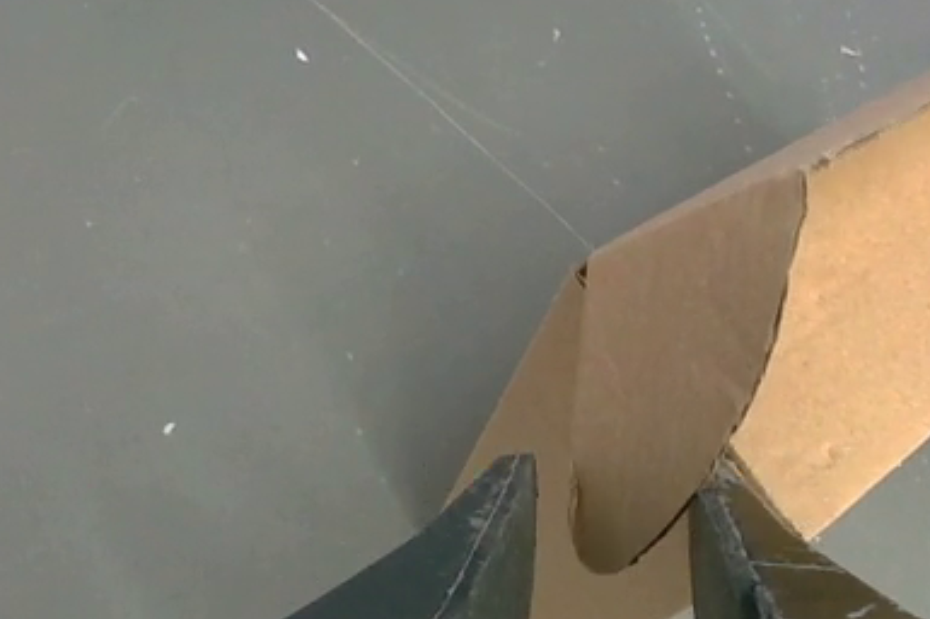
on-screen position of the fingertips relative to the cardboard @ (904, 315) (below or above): Below.
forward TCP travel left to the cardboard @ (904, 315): 4.4 cm.
